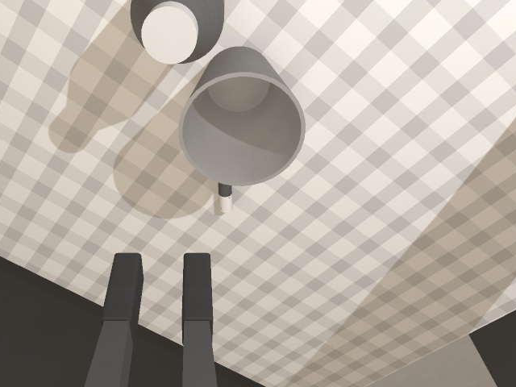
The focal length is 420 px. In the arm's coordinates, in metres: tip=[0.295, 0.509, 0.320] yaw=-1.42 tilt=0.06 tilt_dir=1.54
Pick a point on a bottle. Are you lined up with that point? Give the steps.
Bottle: pixel (177, 27)
Spot straight below the gripper: (203, 30)
Offset right in the picture ≈ -0.007 m
Offset up in the picture ≈ 0.038 m
Picture right, in the arm's axes = (cos(yaw), sin(yaw)) = (cos(-1.42), sin(-1.42)) = (0.150, -0.989)
Picture up, in the arm's axes = (-sin(yaw), cos(yaw)) = (0.989, 0.150)
Move = offset right × picture right + offset up × picture up = -0.007 × (0.150, -0.989) + 0.038 × (0.989, 0.150) = (0.037, 0.013) m
New position = tip + move = (0.295, 0.509) + (0.037, 0.013) = (0.332, 0.522) m
Distance to move = √(0.037² + 0.013²) = 0.039 m
Lined up (within 0.02 m)? 0.039 ≥ 0.02, so no
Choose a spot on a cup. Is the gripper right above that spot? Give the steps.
Cup: pixel (241, 120)
Spot straight below the gripper: (203, 30)
Offset right in the picture ≈ 0.036 m
Offset up in the picture ≈ -0.074 m
Picture right, in the arm's axes = (cos(yaw), sin(yaw)) = (cos(-1.42), sin(-1.42)) = (0.150, -0.989)
Picture up, in the arm's axes = (-sin(yaw), cos(yaw)) = (0.989, 0.150)
Move = offset right × picture right + offset up × picture up = 0.036 × (0.150, -0.989) + (-0.074) × (0.989, 0.150) = (-0.068, -0.047) m
New position = tip + move = (0.295, 0.509) + (-0.068, -0.047) = (0.227, 0.462) m
Distance to move = √((-0.068)² + (-0.047)²) = 0.083 m
Lined up (within 0.02 m)? 0.083 ≥ 0.02, so no
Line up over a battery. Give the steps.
Battery: pixel (225, 197)
Spot straight below the gripper: (203, 30)
Offset right in the picture ≈ 0.025 m
Offset up in the picture ≈ -0.167 m
Picture right, in the arm's axes = (cos(yaw), sin(yaw)) = (cos(-1.42), sin(-1.42)) = (0.150, -0.989)
Picture up, in the arm's axes = (-sin(yaw), cos(yaw)) = (0.989, 0.150)
Move = offset right × picture right + offset up × picture up = 0.025 × (0.150, -0.989) + (-0.167) × (0.989, 0.150) = (-0.161, -0.050) m
New position = tip + move = (0.295, 0.509) + (-0.161, -0.050) = (0.134, 0.459) m
Distance to move = √((-0.161)² + (-0.050)²) = 0.169 m
Lined up before moving (within 0.02 m)? 0.169 ≥ 0.02, so no
